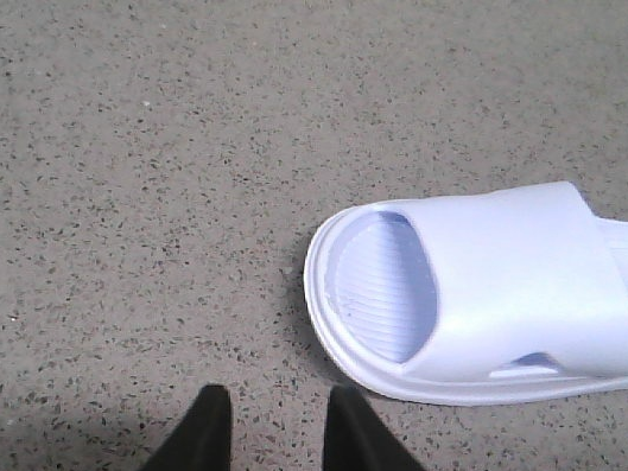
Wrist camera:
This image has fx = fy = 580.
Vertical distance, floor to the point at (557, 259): 5.5 cm
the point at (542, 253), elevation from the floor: 5.4 cm
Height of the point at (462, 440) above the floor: 0.0 cm
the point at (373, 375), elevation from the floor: 2.2 cm
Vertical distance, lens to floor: 22.4 cm
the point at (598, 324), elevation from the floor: 5.0 cm
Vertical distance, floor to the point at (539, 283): 5.2 cm
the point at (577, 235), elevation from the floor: 5.8 cm
